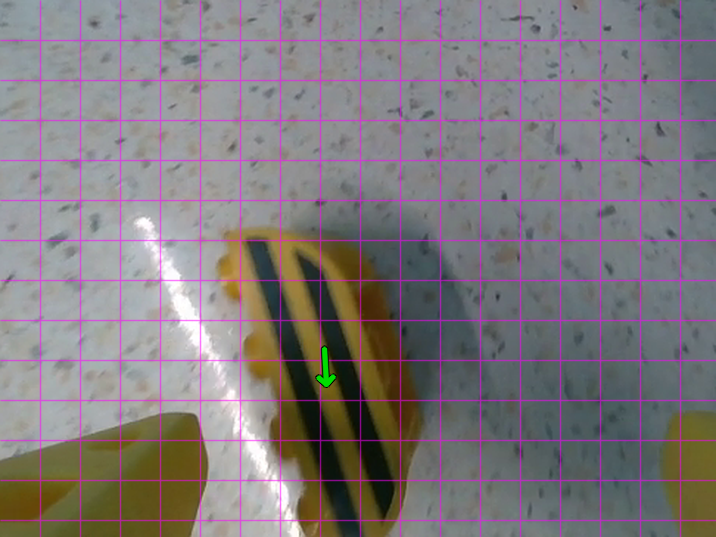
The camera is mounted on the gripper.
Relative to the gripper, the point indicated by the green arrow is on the left.
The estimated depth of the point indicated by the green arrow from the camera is 4 inches.
